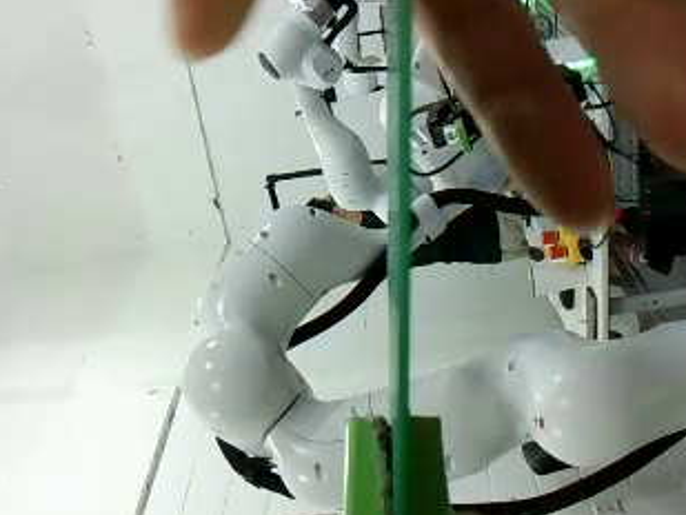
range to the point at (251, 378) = 0.8 m.
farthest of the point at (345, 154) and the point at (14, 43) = The point at (14, 43).
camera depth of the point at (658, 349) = 0.7 m.
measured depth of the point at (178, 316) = 4.9 m.
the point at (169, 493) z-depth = 3.6 m.
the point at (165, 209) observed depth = 5.6 m.
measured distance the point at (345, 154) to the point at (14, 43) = 4.1 m.
